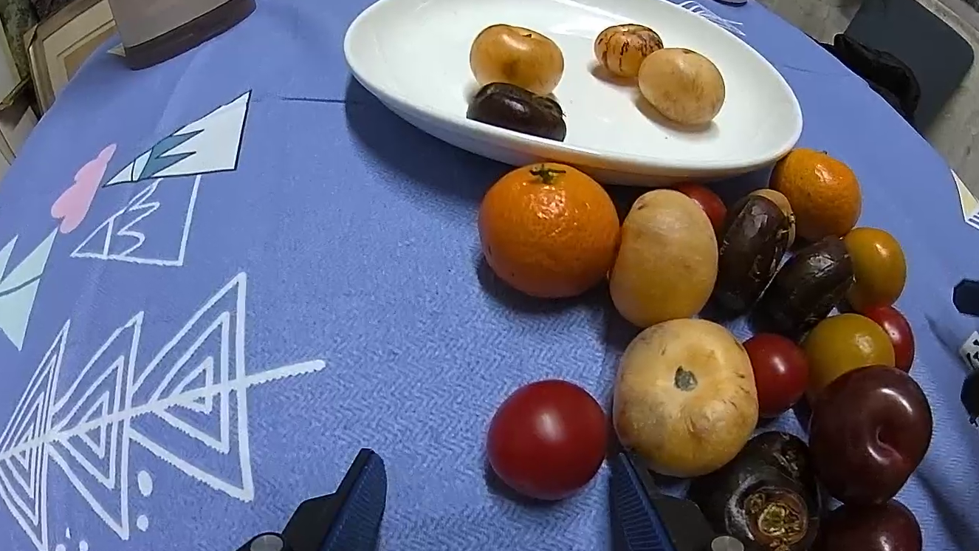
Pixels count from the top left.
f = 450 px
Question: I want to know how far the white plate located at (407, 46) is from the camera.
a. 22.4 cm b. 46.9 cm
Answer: a

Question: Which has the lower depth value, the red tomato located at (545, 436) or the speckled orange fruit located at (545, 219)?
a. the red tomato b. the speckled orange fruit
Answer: a

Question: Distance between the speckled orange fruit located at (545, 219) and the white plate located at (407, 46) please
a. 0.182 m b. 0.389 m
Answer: a

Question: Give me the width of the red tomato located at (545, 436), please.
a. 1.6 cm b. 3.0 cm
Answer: b

